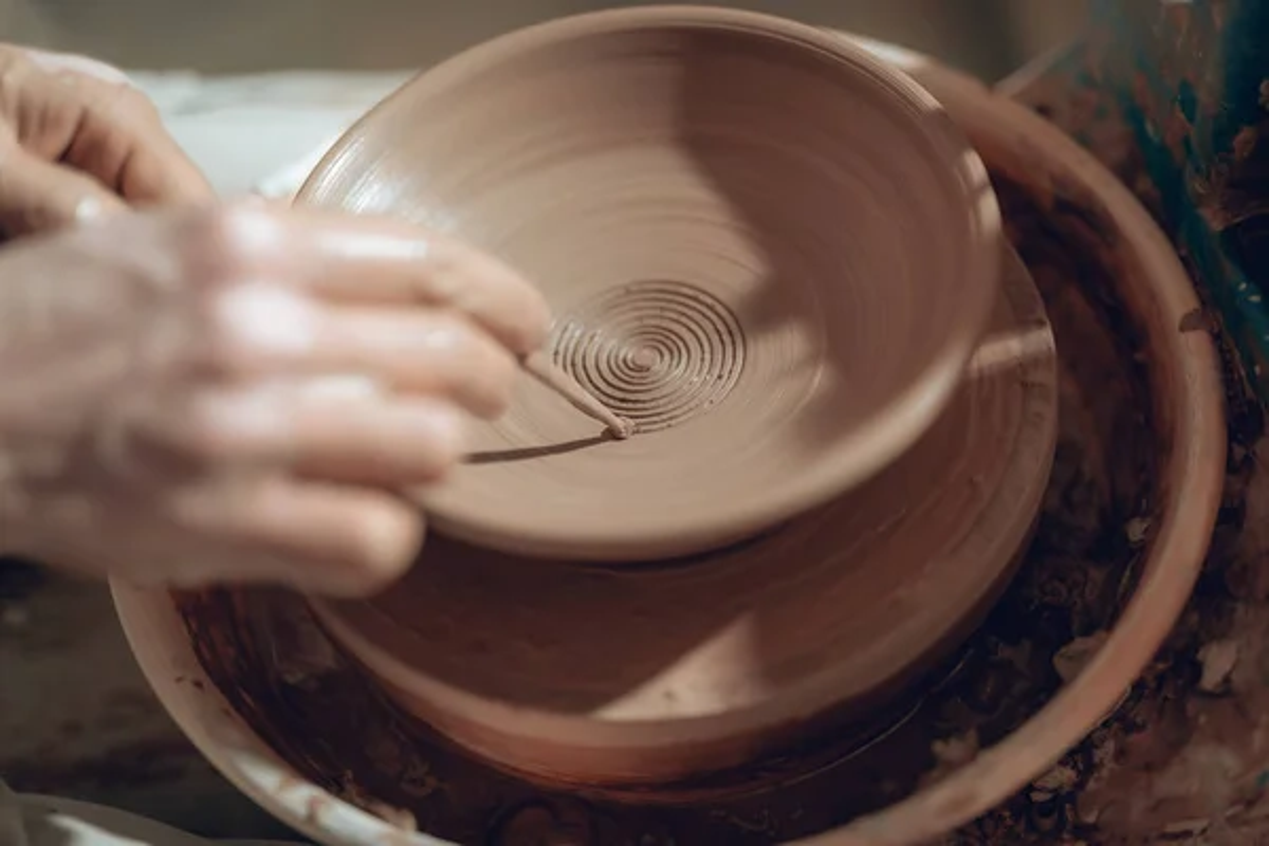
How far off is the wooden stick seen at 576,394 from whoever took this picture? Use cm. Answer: about 63.0 centimeters
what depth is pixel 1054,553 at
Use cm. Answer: about 69.9 centimeters
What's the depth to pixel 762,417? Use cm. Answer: about 64.9 centimeters
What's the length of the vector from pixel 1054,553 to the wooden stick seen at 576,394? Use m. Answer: about 0.179 meters
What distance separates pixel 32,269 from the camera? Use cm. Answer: about 53.8 centimeters
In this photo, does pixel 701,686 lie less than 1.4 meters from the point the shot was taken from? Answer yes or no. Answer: yes
